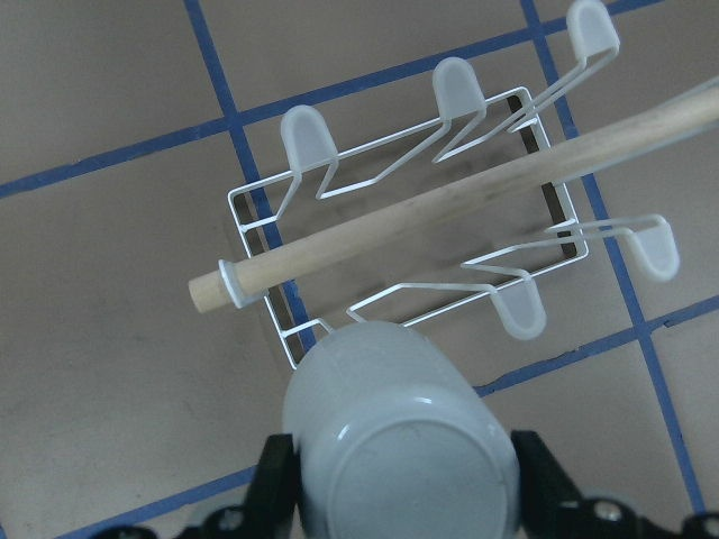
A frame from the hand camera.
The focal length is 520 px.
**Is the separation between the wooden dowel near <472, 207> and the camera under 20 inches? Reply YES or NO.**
YES.

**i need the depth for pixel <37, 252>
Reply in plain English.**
Roughly 13.9 inches from the viewpoint.

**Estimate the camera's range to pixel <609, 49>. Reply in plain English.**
The camera is 9.0 inches from pixel <609, 49>.

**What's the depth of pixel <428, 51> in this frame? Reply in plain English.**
It's roughly 15.1 inches from the lens.

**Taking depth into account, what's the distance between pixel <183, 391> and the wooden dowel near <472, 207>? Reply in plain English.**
Approximately 10.0 inches.

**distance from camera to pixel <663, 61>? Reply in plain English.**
The depth is 15.8 inches.

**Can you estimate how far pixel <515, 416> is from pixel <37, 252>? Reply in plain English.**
Looks like 14.0 inches.

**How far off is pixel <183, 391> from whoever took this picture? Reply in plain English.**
Roughly 14.2 inches.

